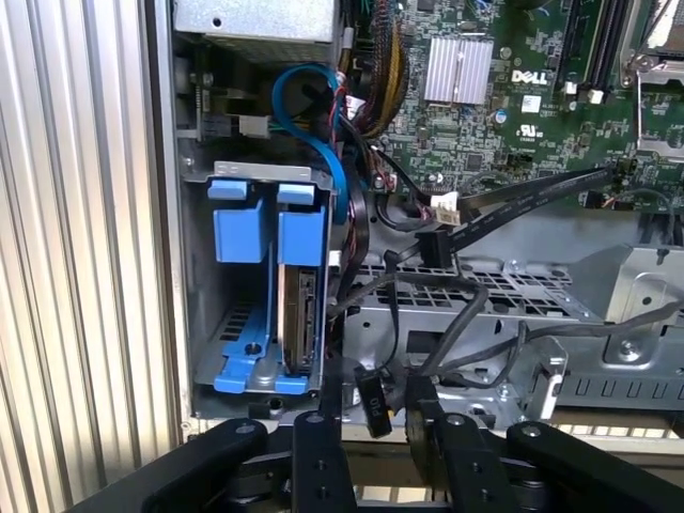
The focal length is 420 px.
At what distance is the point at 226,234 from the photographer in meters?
0.199

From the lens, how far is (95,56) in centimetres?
31.5

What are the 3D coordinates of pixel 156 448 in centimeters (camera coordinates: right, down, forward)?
(-19.1, 19.2, 42.9)

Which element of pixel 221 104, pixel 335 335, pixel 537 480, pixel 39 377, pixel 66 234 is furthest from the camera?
pixel 39 377

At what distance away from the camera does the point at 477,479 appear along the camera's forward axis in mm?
86

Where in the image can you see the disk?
(302,309)

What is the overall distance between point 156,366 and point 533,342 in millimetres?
331

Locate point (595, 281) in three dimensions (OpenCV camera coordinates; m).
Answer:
(0.176, 0.014, 0.292)

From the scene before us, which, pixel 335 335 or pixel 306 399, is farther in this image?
pixel 335 335

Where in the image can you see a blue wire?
[333,164]

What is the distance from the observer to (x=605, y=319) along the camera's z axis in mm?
280

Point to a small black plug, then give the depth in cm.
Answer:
(372, 406), 15.5 cm

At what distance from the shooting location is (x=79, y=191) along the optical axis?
346 millimetres

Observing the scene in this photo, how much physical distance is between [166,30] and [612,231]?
36.0cm

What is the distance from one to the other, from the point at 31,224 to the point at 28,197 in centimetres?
2.4

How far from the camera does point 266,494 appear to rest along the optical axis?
0.105 metres

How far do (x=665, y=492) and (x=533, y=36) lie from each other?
0.987 ft

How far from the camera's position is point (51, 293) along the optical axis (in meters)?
0.375

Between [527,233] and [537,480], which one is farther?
[527,233]

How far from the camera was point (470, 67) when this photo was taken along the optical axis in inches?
11.51
